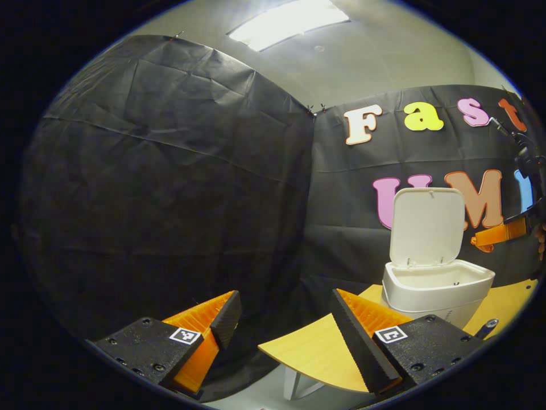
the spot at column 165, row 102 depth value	400 millimeters.
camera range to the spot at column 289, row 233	963 millimeters.
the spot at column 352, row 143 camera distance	933 millimeters.
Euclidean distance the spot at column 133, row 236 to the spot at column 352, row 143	1133 millimeters.
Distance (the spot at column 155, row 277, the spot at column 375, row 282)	1017 millimeters.
